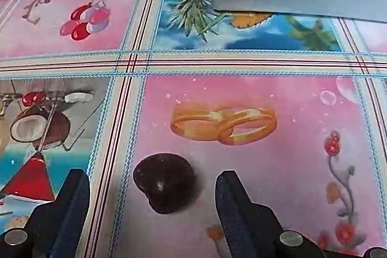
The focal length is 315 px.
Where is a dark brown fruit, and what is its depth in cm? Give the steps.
Location: (163, 180)
Edges: (146, 197), (191, 165)
Size in pixels = sqrt((191 - 146)^2 + (197 - 165)^2) = 55 px
Real size: about 2.4 cm
Distance from the camera = focal length * real size / size in pixels = 315 * 2.4 / 55 = 13.7 cm
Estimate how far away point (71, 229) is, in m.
0.093
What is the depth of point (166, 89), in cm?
17.9
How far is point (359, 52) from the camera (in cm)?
17.1
